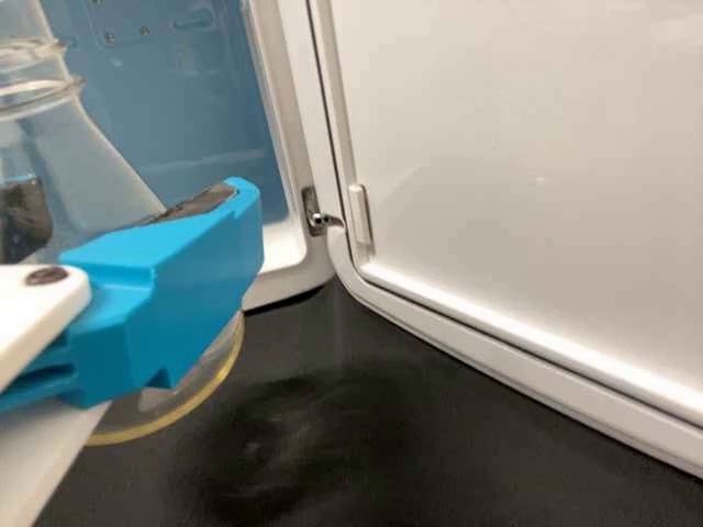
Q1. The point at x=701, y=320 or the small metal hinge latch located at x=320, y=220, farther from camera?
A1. the small metal hinge latch located at x=320, y=220

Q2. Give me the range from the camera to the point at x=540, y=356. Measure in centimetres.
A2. about 20.0 cm

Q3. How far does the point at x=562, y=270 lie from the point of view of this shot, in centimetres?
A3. about 18.2 cm

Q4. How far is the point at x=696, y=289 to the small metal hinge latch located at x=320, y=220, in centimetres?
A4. about 20.1 cm

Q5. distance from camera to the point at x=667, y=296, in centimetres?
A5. about 15.4 cm

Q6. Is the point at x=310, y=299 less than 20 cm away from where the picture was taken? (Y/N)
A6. N

